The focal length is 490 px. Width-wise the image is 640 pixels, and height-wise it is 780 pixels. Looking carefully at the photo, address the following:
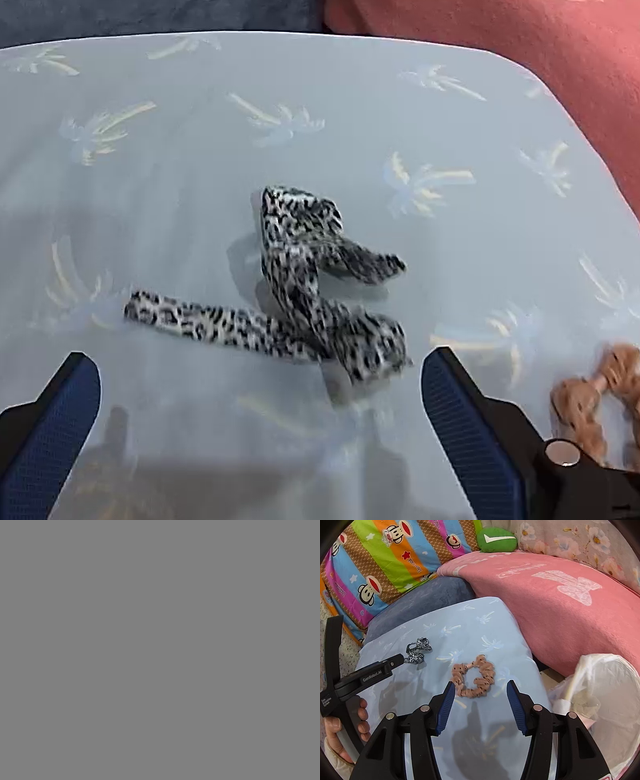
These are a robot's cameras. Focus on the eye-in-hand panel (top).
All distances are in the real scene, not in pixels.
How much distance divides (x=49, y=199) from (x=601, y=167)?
326 millimetres

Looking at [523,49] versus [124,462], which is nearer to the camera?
[124,462]

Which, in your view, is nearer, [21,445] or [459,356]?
[21,445]

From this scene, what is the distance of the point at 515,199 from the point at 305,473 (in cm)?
17.7

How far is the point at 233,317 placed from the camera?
0.18 m

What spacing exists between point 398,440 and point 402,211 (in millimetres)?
107

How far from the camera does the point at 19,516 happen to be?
6.5 centimetres

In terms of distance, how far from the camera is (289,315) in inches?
6.91

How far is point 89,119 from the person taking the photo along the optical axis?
0.745 feet

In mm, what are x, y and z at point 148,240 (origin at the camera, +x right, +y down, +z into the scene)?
(-71, -8, 196)

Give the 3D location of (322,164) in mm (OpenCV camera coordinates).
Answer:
(1, -46, 236)

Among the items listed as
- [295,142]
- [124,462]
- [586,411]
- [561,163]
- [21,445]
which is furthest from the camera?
[561,163]

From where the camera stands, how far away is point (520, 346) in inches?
7.86

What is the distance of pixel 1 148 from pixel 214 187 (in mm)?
117

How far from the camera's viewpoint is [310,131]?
248mm

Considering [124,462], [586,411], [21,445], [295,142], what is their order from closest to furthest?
[21,445], [124,462], [586,411], [295,142]

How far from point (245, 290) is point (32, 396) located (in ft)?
0.30

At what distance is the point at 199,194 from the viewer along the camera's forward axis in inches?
8.39

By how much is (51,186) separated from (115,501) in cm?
14.3

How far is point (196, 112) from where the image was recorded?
242 millimetres

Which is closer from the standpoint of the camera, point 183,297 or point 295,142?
point 183,297

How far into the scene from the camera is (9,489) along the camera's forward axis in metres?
0.06

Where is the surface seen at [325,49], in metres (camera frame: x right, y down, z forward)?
(0.005, -0.135, 0.297)
